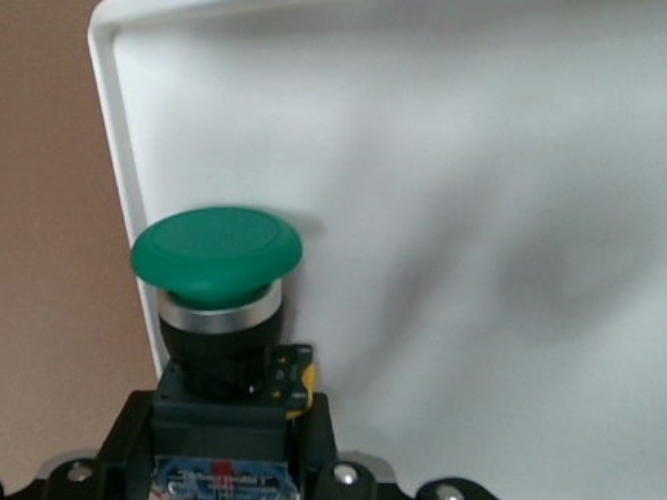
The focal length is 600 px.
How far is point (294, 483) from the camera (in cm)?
13.7
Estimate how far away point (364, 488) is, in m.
0.113
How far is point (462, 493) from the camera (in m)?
0.107
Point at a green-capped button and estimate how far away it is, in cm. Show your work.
Position in the image: (213, 256)
Endpoints: (131, 257), (299, 257)
Size in the image = 299 − 131 = 168 px
True size ≈ 3.6 cm
Distance = focal length × true size ÷ size in the image = 600 × 3.6 ÷ 168 = 12.9 cm
